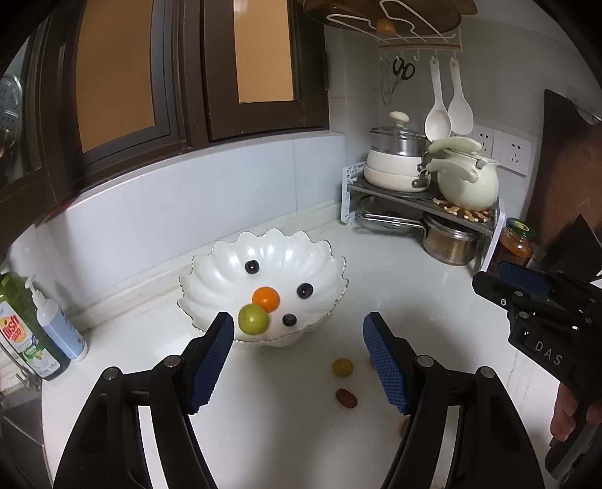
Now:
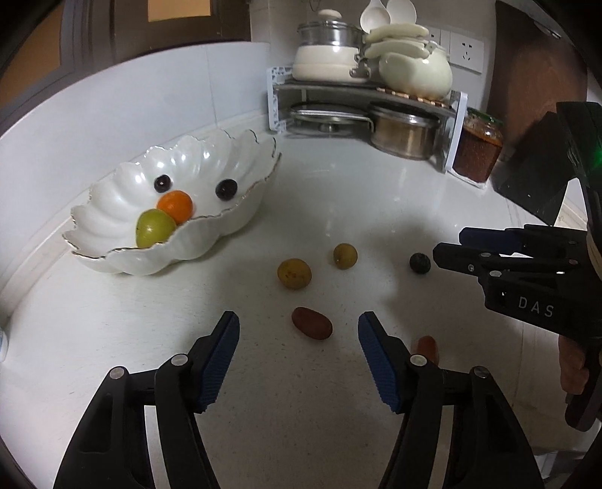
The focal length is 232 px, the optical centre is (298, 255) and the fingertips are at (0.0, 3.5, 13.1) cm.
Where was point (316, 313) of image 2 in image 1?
[350, 393]
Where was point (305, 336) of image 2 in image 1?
[341, 405]
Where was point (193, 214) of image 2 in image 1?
[278, 306]
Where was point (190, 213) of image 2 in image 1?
[277, 305]
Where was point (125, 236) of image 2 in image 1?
[222, 308]
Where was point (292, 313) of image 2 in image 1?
[336, 391]
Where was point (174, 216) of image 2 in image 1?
[266, 308]
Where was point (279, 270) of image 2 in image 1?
[334, 365]
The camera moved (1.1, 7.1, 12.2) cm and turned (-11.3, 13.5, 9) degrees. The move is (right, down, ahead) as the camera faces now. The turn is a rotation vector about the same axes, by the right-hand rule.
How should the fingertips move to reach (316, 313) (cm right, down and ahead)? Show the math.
Same point in image 1: (350, 393)
Lens distortion: too large to triangulate
Depth by eye ≈ 16.4 cm
Right of the camera = (x - centre x) · depth / focal length = (316 - 298) · 16.4 / 232 = 1.3 cm
Down from the camera = (y - centre y) · depth / focal length = (313 - 255) · 16.4 / 232 = 4.1 cm
Offset = (right, down, depth) - fingertips = (1.3, 4.1, 16.4) - (0.0, 3.5, 13.1) = (1.3, 0.6, 3.3) cm
Would the fingertips close on that exact spot? no
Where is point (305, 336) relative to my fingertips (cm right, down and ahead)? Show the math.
Same point in image 1: (341, 405)
Lens distortion: too large to triangulate
Depth by eye ≈ 16.5 cm
Right of the camera ≈ 0.5 cm
Down from the camera ≈ 6.0 cm
Offset = (right, down, depth) - fingertips = (0.5, 6.0, 16.5) - (0.0, 3.5, 13.1) = (0.5, 2.5, 3.4) cm
Would the fingertips close on that exact spot? no
